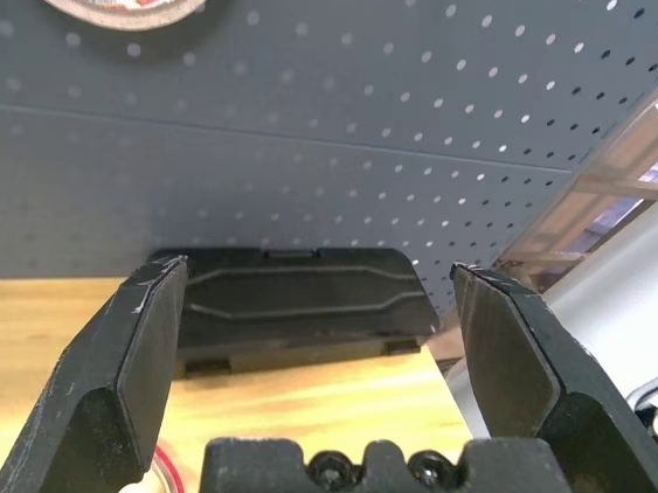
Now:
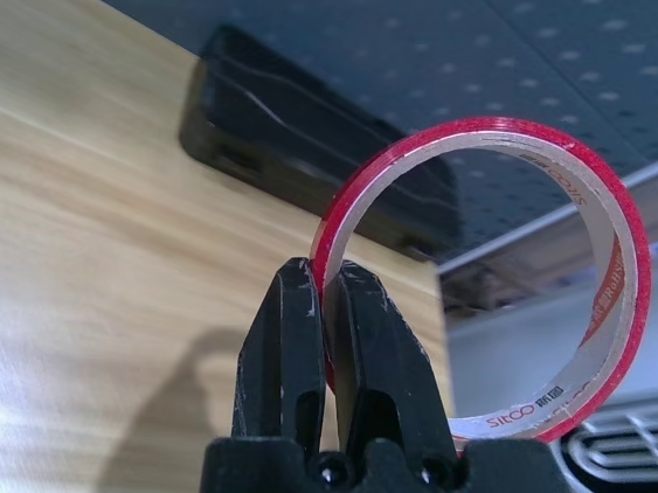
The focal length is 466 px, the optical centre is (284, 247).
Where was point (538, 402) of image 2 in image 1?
out of view
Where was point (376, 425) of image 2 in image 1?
on the gripper
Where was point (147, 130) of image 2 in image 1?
hidden
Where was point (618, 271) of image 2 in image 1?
hidden
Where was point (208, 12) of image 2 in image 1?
[133, 247]
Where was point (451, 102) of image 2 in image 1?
[372, 209]
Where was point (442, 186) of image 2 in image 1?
[398, 277]
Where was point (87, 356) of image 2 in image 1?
out of view
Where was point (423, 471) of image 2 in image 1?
on the gripper
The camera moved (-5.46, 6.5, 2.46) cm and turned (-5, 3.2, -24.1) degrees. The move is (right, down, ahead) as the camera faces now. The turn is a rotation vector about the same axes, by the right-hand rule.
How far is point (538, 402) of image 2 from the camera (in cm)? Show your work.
Match in image 1: out of view, so can't triangulate
Estimated depth ≈ 13.6 cm
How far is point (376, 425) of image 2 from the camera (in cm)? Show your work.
Match in image 1: it moves with the camera, so can't triangulate
Estimated depth ≈ 8.5 cm
